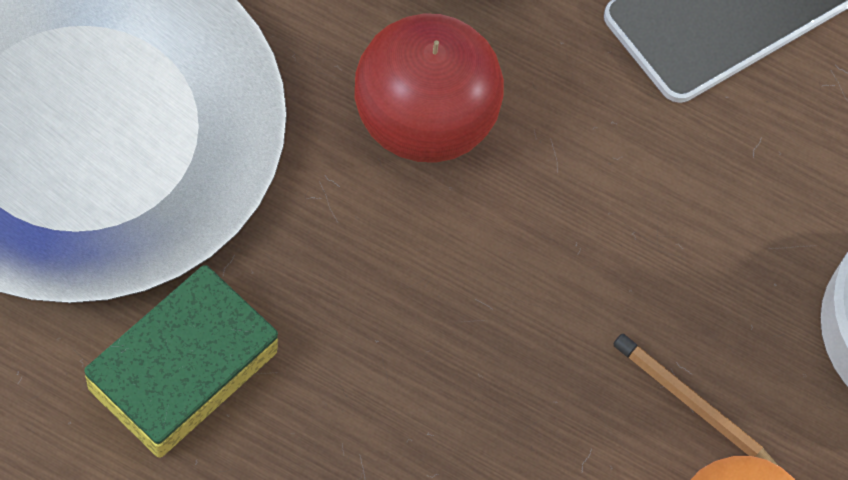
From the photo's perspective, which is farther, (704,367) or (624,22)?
(624,22)

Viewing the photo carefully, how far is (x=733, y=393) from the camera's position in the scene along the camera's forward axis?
3.440 ft

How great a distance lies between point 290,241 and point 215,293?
65 millimetres

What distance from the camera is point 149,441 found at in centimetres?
99.2

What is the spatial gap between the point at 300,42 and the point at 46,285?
0.700 ft

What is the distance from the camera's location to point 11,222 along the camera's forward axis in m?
1.052

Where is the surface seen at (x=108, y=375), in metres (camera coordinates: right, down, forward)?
(-0.163, 0.070, 0.995)

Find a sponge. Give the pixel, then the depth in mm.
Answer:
(181, 360), 1002 mm

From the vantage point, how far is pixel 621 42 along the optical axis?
1139mm

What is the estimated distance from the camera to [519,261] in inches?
42.24

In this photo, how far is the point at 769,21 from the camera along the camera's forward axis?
114.6 centimetres

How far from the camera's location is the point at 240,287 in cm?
105.2

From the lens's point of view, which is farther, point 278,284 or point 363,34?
point 363,34

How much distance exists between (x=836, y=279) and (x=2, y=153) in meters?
0.464

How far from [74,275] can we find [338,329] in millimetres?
144

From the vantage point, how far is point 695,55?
1131 mm

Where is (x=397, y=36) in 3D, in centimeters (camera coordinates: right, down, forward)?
(-1.4, -11.0, 104.7)

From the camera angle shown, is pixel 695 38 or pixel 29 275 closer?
pixel 29 275
